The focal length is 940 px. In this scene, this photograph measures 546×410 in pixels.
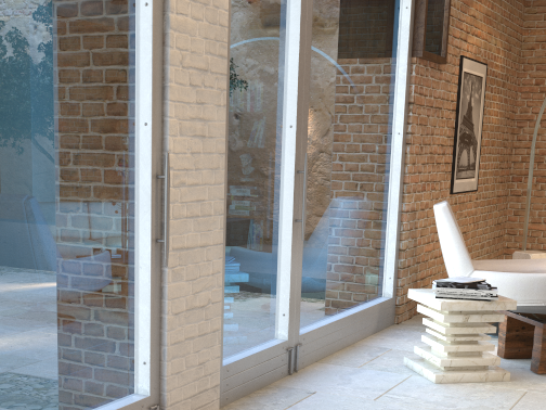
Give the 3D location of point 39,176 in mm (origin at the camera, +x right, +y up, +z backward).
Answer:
(-892, 108, -3630)

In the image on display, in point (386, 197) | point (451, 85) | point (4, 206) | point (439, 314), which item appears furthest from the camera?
point (451, 85)

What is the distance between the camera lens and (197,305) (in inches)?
181

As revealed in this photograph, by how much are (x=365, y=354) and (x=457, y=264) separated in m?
1.17

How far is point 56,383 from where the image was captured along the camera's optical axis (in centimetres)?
376

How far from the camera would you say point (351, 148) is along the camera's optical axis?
6616 mm

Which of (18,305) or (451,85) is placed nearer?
(18,305)

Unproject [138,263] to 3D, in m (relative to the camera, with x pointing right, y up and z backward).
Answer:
(-0.61, -0.26, -4.27)

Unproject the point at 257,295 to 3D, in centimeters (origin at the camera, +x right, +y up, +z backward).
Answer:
(-9, -52, -541)

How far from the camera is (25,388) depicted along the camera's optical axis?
358 centimetres

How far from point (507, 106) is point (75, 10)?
7.38 meters

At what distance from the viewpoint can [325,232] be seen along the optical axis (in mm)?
6293

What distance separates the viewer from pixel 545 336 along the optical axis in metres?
5.96

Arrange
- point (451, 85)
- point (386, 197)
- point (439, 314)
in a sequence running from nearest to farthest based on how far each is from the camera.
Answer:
point (439, 314), point (386, 197), point (451, 85)

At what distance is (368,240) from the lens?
7.07 meters

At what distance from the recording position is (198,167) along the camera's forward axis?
4.54 metres

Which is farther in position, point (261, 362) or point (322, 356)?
point (322, 356)

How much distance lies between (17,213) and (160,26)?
1.17 m

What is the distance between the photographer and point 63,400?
380cm

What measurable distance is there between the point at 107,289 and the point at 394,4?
13.0 feet

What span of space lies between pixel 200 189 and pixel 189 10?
803 mm

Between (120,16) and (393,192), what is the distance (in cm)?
378

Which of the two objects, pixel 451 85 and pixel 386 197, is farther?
pixel 451 85
